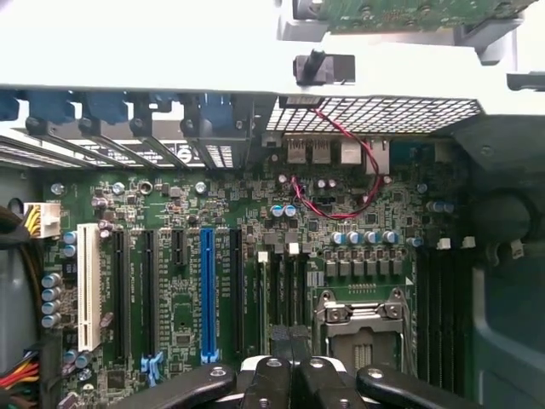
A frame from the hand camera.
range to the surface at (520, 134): 6.9in
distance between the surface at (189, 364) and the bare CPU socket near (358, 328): 5.1in
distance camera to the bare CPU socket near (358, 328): 9.9in
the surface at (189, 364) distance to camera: 9.8in
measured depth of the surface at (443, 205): 10.3in
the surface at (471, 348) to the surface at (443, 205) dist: 4.7in
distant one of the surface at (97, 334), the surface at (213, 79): The surface at (97, 334)
